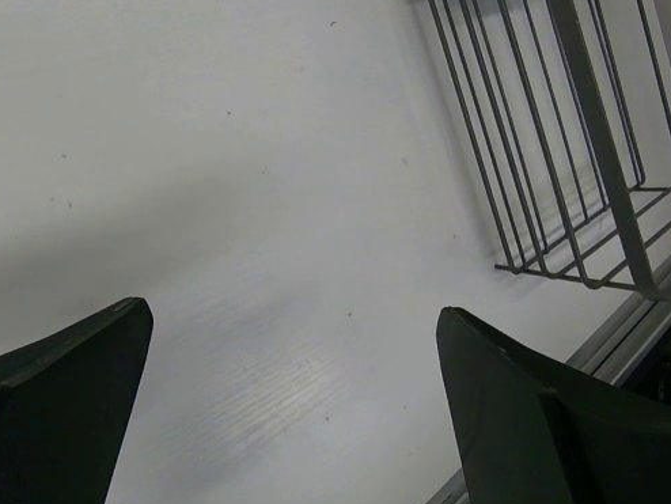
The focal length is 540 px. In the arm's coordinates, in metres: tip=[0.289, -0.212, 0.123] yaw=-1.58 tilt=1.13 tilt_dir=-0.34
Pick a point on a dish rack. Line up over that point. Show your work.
Dish rack: at (586, 188)
Going straight down, the gripper lands at: (162, 319)
Error right in the picture ≈ 0.351 m
Error up in the picture ≈ 0.117 m
Picture right, in the arm's axes = (cos(yaw), sin(yaw)) = (cos(-1.58), sin(-1.58)) = (-0.009, -1.000)
Picture up, in the arm's axes = (-sin(yaw), cos(yaw)) = (1.000, -0.009)
Move = error right × picture right + error up × picture up = 0.351 × (-0.009, -1.000) + 0.117 × (1.000, -0.009) = (0.114, -0.352) m
New position = tip + move = (0.289, -0.212) + (0.114, -0.352) = (0.403, -0.564) m
Length of the move = √(0.114² + (-0.352)²) = 0.370 m
Lined up already (within 0.02 m)? 0.370 ≥ 0.02, so no
